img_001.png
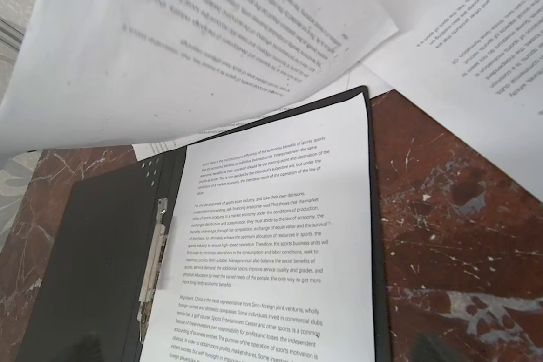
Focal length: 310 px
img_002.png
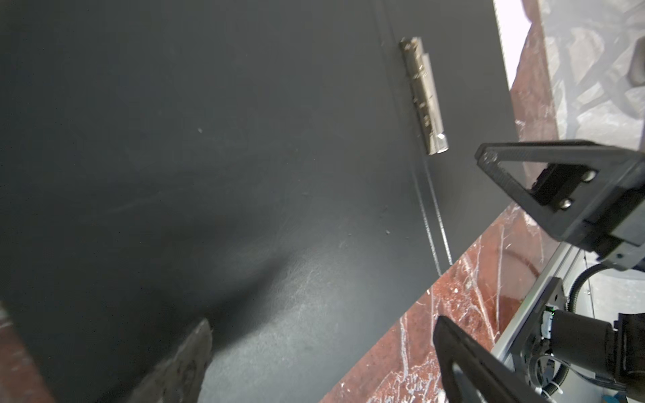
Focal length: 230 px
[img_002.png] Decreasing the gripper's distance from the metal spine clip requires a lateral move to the right.
